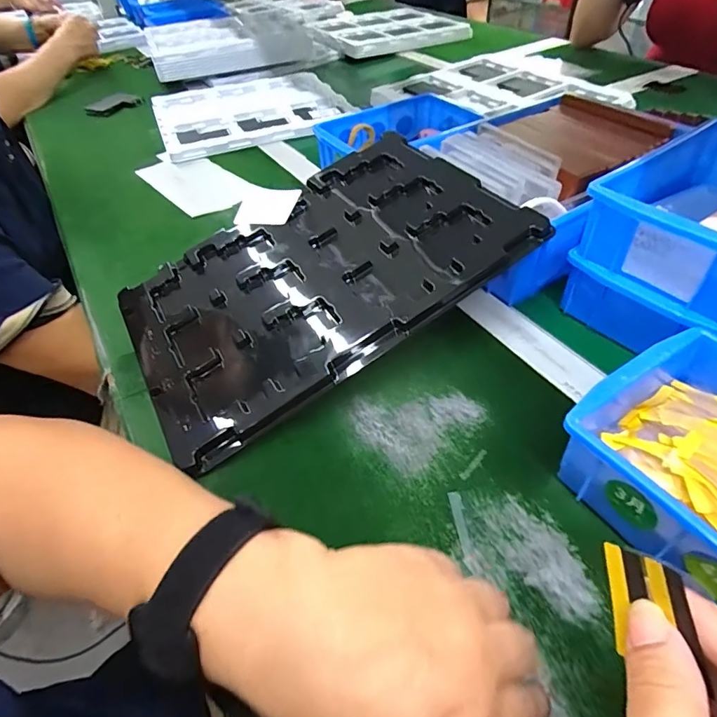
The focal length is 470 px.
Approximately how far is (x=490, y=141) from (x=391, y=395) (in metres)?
0.310

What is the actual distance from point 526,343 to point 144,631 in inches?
13.16

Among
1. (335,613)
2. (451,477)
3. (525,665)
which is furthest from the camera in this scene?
(451,477)

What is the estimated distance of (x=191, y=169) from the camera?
0.668m

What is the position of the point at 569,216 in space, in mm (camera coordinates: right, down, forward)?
(170, -116, 378)

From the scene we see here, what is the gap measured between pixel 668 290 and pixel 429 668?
0.304 m

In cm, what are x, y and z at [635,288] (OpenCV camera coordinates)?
(20.5, -5.3, 35.2)

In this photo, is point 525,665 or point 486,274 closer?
point 525,665

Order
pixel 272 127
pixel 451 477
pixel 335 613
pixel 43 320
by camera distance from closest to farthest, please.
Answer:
1. pixel 335 613
2. pixel 451 477
3. pixel 43 320
4. pixel 272 127

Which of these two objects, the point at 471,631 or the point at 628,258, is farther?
the point at 628,258

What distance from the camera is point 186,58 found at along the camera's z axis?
858 millimetres

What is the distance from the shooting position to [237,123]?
735 mm

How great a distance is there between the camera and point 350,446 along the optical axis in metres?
0.335

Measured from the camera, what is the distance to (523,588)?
0.895 feet

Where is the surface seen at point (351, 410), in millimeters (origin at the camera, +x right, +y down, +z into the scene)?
(-6, 38, 355)

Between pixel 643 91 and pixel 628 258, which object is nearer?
pixel 628 258

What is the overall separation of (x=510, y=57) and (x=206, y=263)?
34.13 inches

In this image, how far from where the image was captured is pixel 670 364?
32.0cm

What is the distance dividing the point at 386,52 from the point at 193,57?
43.3cm

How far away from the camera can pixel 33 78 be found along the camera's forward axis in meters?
0.938

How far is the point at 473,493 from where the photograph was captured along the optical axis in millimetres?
311

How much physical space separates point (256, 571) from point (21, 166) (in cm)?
66.4

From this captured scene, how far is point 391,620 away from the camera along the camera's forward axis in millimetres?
178
